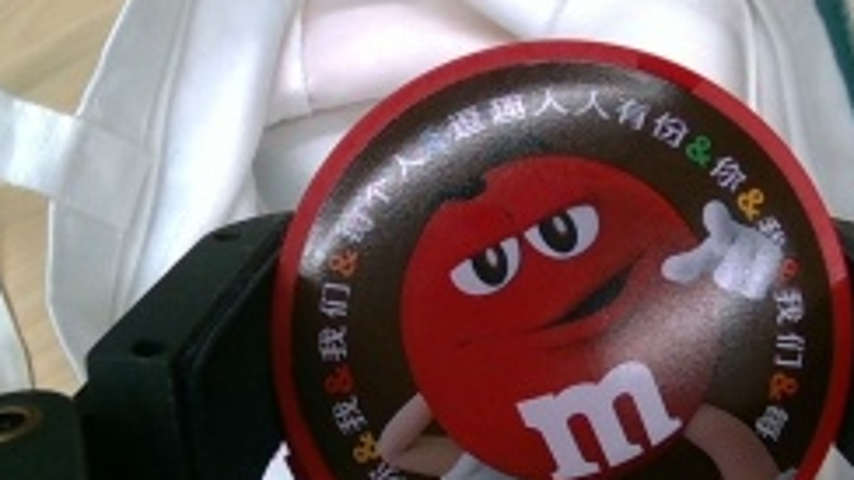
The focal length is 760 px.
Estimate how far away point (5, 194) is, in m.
0.315
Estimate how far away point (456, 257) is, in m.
0.073
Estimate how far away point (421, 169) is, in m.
0.074
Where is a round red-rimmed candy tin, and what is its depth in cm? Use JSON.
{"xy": [565, 292], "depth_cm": 7.2}
